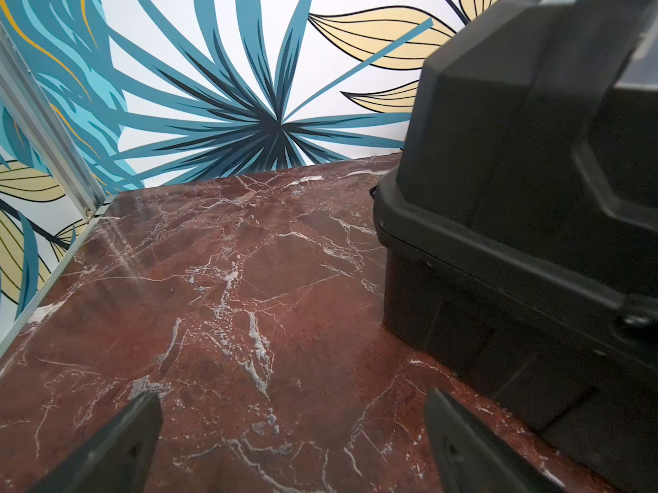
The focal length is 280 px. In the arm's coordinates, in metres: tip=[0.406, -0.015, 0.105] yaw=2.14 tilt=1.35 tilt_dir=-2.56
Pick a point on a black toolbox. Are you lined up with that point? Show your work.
Black toolbox: pixel (531, 206)
Where the gripper would land if lowered straight down: (304, 478)
Gap right in the image ≈ 0.087 m
Gap up in the image ≈ 0.039 m
Image right, in the arm's axes = (cos(yaw), sin(yaw)) = (cos(2.14), sin(2.14)) = (-0.539, 0.842)
Image up, in the arm's axes = (-sin(yaw), cos(yaw)) = (-0.842, -0.539)
Move = gap right · image right + gap up · image up = 0.087 · (-0.539, 0.842) + 0.039 · (-0.842, -0.539) = (-0.080, 0.052) m
New position = tip + move = (0.406, -0.015) + (-0.080, 0.052) = (0.326, 0.037) m
Length of the move = √((-0.080)² + 0.052²) = 0.095 m
Lined up (within 0.02 m)? 0.095 ≥ 0.02, so no
